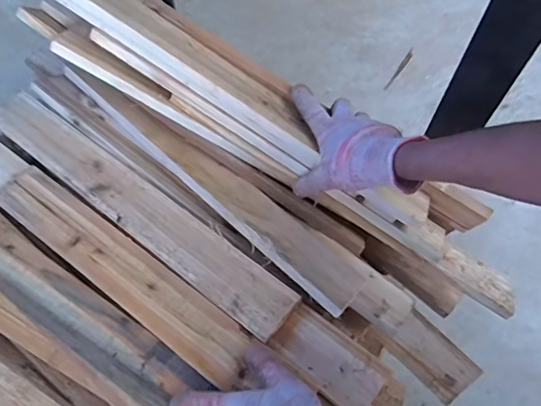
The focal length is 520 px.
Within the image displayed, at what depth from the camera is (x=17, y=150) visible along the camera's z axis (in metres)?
0.701

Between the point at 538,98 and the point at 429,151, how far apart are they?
6.266 ft

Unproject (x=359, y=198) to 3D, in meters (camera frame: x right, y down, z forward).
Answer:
(0.106, -0.005, 0.621)

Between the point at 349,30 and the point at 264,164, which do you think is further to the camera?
the point at 349,30

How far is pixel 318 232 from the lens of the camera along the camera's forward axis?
2.080 ft

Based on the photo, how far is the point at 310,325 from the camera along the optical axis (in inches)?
21.83

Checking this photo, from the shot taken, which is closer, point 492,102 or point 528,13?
point 528,13

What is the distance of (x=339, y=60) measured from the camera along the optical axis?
216.7 cm

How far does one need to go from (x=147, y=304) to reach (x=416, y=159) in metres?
0.317

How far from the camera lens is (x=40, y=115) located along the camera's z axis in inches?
27.66

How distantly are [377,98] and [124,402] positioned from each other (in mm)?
1808

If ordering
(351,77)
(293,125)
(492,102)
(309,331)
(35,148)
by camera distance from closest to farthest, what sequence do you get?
(492,102), (309,331), (293,125), (35,148), (351,77)

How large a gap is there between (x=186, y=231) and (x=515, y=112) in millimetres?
1867

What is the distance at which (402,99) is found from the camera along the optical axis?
2110 millimetres

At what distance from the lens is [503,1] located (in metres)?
0.394

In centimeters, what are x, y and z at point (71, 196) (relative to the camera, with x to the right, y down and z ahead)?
(-24.4, -0.8, 63.7)

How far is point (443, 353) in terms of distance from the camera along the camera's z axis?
632mm

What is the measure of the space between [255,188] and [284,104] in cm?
10.8

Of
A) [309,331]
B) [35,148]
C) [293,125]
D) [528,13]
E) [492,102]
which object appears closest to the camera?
[528,13]

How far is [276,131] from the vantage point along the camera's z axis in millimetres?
601

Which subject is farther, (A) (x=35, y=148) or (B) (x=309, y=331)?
(A) (x=35, y=148)

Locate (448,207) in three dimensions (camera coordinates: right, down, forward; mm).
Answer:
(220, 5, 644)

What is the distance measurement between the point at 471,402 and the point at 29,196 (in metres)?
1.514
